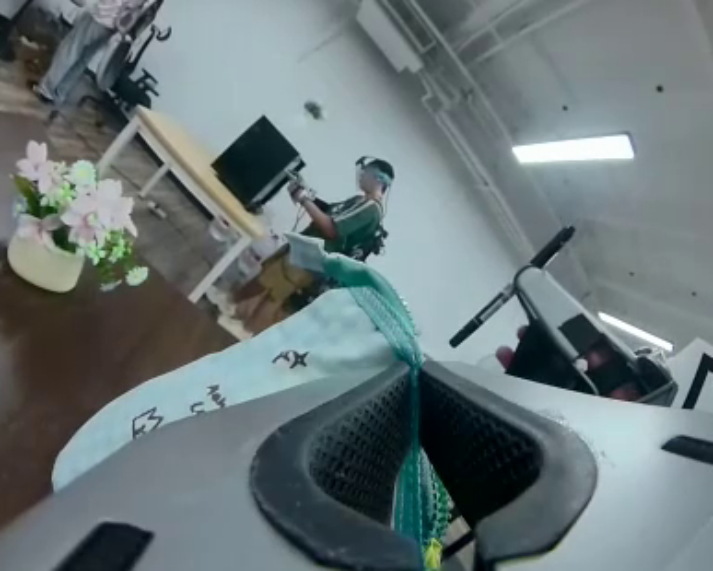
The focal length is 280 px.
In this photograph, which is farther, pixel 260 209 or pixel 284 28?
pixel 284 28

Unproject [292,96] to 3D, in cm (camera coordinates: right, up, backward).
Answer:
(-83.9, 214.7, -279.3)

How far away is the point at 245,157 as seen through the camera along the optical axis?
5.272 feet

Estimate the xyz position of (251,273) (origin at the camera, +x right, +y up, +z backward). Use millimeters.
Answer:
(-1103, 103, -2933)

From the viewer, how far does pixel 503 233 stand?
3942 mm

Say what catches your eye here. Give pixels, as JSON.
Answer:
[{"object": "pencil pouch", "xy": [251, 382]}]

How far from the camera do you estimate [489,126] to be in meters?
2.932

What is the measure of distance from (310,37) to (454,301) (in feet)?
13.653

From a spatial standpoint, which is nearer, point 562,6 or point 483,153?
point 562,6

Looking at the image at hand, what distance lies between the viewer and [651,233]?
7.561 ft

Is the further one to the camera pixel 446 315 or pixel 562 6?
pixel 446 315

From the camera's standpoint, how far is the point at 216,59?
2475mm

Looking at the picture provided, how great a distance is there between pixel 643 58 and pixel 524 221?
290.2 cm

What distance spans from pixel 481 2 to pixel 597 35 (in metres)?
1.186

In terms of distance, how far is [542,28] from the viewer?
4.832 ft

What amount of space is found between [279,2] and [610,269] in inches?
251.56

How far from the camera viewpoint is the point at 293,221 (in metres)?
3.321

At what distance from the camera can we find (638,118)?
1443 mm
